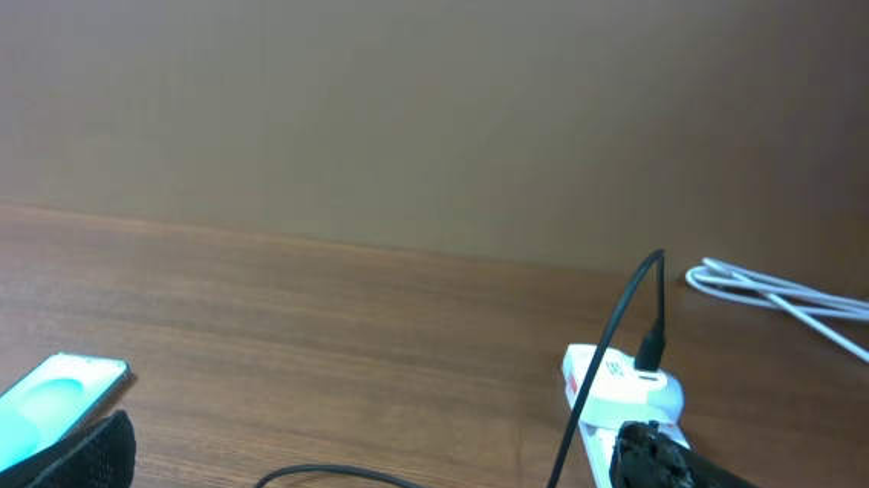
is the gripper right of the phone seen at (58,393)
(Y/N) -> Y
How much further along its pointing direction must the tool tip go to reach the level of the phone seen at (58,393)? Tell me briefly. -> Still 0.206 metres.
